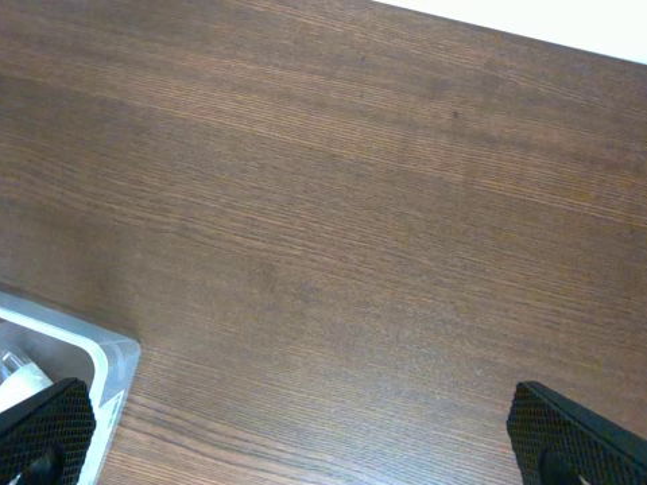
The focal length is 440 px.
Tell me if the surface at 411,457 is nearer to the camera than 30 inches.
Yes
What's the depth to the surface at 121,139?
14.8 inches
Check: the surface at 529,134 nearer than 40 inches to camera?
Yes
Calculate the distance from the surface at 607,86 to the surface at 411,457.
14.5 inches
The surface at 317,454 is how far from the camera?
14.0 inches
Given the surface at 30,310 and the surface at 607,86, return the one farther from the camera.
The surface at 607,86
For this image, is the surface at 124,228 less than 10 inches away from the camera?
No
